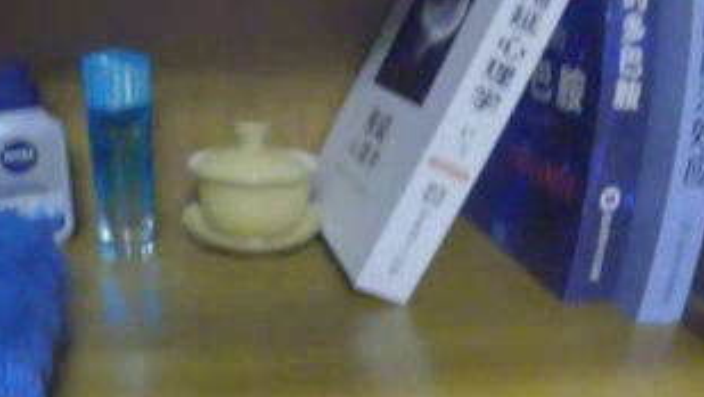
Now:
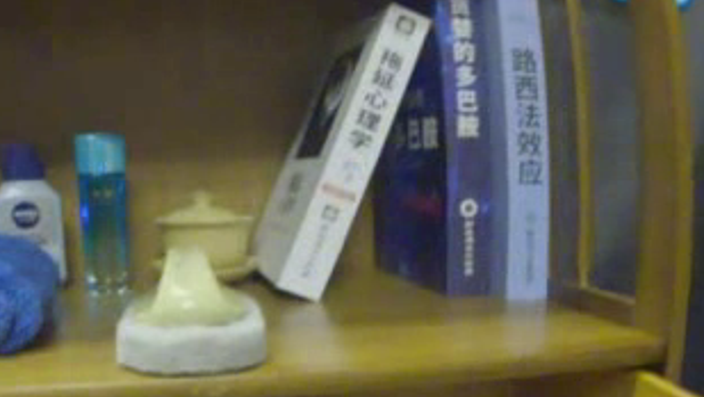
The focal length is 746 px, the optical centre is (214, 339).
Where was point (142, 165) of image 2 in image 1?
[170, 83]
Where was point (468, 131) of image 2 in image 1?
[626, 101]
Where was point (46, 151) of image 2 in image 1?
[44, 65]
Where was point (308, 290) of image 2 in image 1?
[394, 292]
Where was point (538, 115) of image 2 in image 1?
out of view
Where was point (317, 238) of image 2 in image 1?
[413, 226]
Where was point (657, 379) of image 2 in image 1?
out of view
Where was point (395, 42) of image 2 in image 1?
out of view
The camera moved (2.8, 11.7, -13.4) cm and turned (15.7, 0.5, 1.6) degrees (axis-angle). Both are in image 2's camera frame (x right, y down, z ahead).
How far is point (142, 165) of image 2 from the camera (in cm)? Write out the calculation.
Same point in image 1: (170, 83)
Lens distortion: too large to triangulate
Depth ≈ 65.6 cm
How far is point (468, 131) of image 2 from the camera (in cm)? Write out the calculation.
Same point in image 1: (626, 101)
Lens distortion: too large to triangulate
Depth ≈ 49.0 cm
